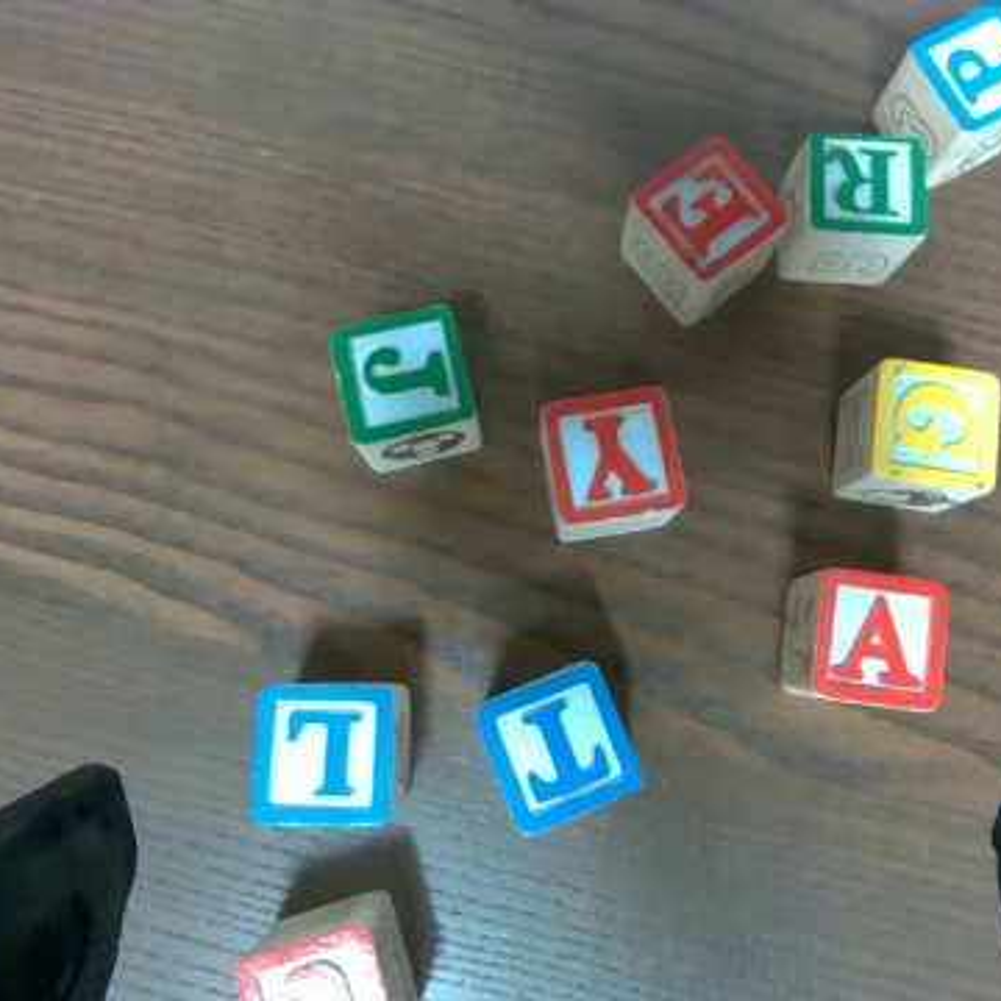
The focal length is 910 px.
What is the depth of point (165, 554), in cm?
23.7
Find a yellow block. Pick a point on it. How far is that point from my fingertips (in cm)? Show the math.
Where the fingertips would meet: pixel (547, 821), depth ≈ 9.5 cm
Yellow block: pixel (935, 449), depth ≈ 21.6 cm
Forward = object depth - fingertip depth = 21.6 - 9.5 = 12.1 cm
Right of the fingertips ≈ 9.2 cm
Down from the fingertips ≈ -4.6 cm
Total distance = √(forward² + right² + down²) = √(12.1² + 9.2² + (-4.6)²) = 15.9 cm
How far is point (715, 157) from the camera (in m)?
0.227
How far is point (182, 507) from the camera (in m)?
0.239
